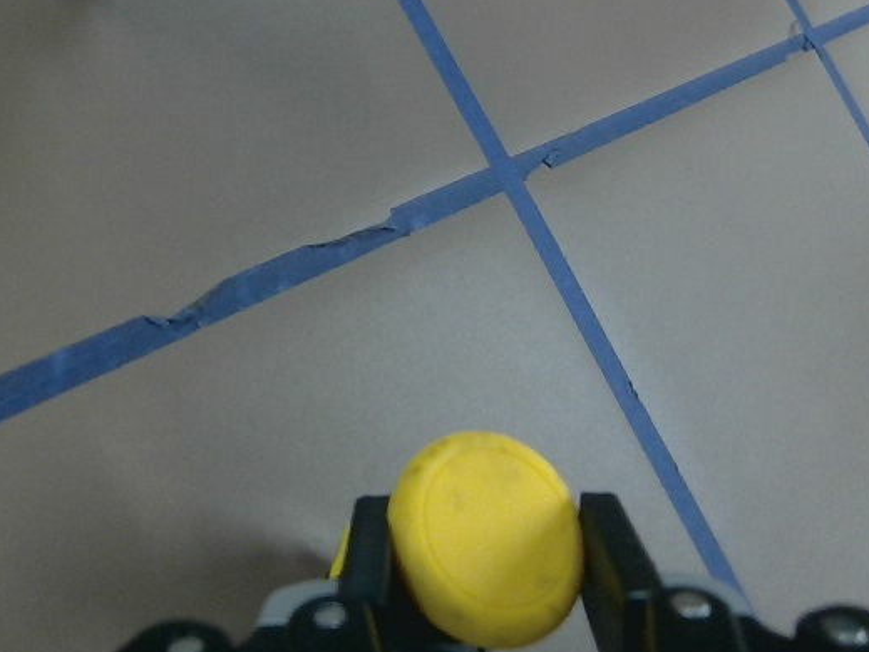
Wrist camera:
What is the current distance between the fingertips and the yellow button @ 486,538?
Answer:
I'd put it at 0.019 m.
